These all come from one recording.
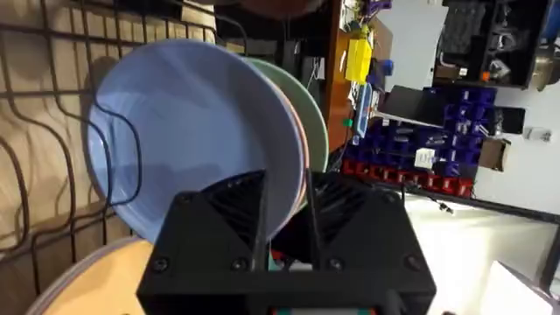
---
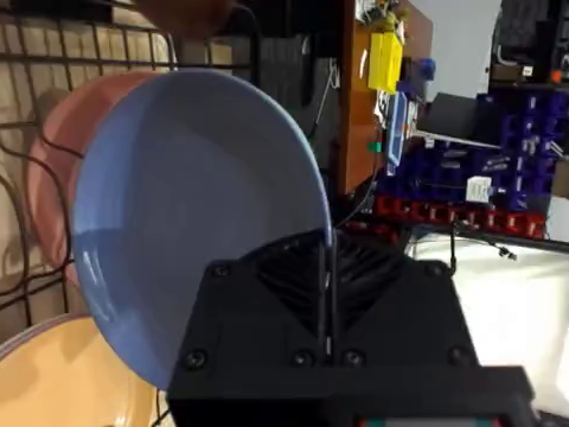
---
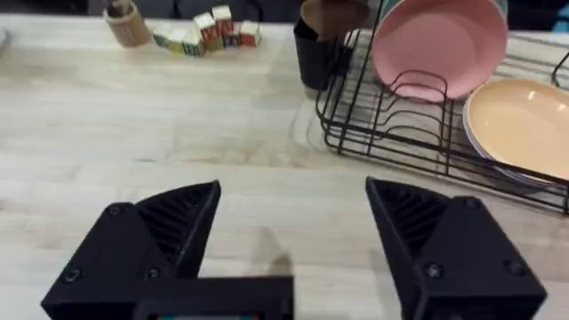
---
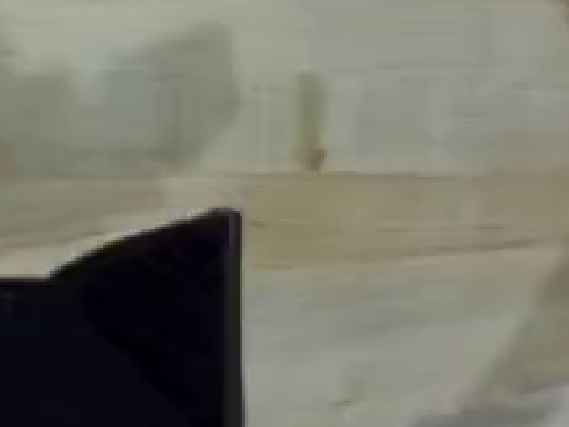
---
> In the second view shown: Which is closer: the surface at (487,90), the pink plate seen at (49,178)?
pink plate seen at (49,178)
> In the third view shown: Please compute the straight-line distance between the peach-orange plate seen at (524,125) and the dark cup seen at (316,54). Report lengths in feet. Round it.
1
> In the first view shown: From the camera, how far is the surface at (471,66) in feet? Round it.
12
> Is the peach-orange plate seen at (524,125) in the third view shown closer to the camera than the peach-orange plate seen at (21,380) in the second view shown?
No.
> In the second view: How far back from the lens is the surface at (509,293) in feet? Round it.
8
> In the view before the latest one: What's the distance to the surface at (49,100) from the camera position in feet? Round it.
2
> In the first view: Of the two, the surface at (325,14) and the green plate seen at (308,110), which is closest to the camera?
green plate seen at (308,110)
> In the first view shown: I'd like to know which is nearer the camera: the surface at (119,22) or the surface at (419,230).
surface at (119,22)
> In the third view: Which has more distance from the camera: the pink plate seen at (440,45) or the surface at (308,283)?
pink plate seen at (440,45)
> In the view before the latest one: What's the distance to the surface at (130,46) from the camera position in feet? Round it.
2
